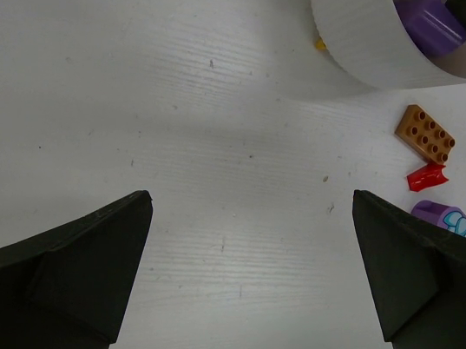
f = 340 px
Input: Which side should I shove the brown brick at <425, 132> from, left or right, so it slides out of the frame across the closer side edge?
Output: left
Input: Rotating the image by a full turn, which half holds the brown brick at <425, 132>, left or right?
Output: right
